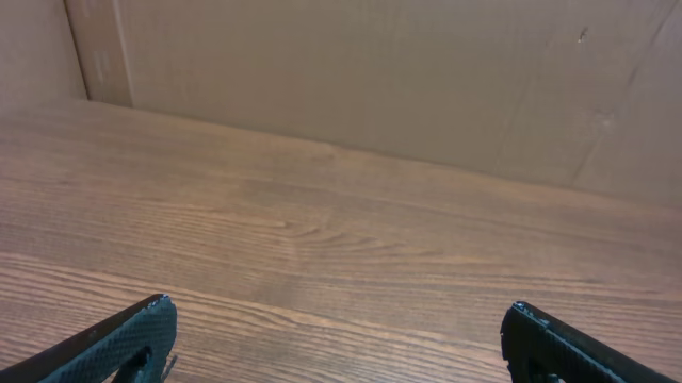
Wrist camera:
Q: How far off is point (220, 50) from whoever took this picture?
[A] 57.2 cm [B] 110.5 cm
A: A
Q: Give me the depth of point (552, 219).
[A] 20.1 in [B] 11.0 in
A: A
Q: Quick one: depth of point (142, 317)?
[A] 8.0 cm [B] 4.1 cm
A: A
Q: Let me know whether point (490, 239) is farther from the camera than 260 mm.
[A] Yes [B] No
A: A
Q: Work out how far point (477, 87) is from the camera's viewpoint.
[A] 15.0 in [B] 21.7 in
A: B
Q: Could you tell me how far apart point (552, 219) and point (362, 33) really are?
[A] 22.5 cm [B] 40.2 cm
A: B
